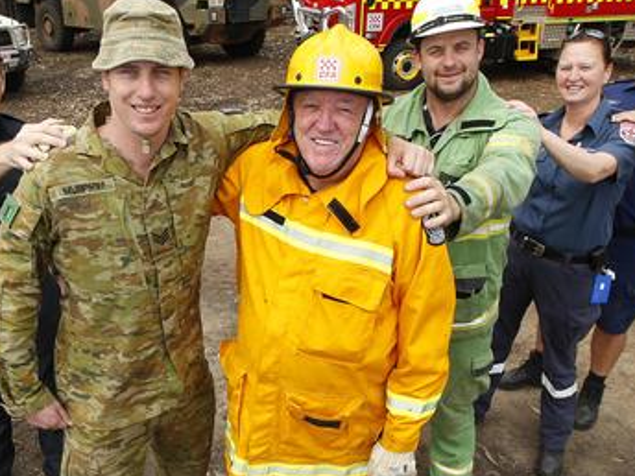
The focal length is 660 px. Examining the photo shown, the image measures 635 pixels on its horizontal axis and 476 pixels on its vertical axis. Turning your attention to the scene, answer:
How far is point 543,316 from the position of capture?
3175 mm

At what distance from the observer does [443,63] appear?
251 cm

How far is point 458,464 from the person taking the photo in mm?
2881

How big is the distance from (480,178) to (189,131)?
922mm

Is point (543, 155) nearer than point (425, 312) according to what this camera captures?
No

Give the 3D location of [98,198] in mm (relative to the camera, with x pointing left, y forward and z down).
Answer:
(647, 1888, -117)

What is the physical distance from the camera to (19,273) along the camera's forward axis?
1.89 metres

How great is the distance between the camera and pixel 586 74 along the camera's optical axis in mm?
2885

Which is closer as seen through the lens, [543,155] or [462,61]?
[462,61]

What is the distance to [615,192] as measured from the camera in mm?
2928

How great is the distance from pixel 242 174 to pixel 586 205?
160 cm

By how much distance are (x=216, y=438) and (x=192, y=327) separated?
1440 millimetres

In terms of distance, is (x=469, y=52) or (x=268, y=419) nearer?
(x=268, y=419)

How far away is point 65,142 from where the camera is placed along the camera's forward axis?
5.97ft

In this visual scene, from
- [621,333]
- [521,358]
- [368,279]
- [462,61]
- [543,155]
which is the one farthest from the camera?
[521,358]

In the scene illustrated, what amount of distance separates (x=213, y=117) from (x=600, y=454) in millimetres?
2676

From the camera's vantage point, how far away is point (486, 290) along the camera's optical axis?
2.57 m

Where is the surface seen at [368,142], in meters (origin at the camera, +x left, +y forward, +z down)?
(-0.15, 2.05, -0.29)

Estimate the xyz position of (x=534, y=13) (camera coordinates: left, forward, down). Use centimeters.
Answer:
(-356, 1120, -372)

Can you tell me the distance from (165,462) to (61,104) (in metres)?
8.30

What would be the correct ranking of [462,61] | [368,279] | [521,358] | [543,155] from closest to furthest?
[368,279] < [462,61] < [543,155] < [521,358]

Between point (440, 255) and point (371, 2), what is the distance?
8.99 meters

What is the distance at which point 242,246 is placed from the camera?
2.08 metres
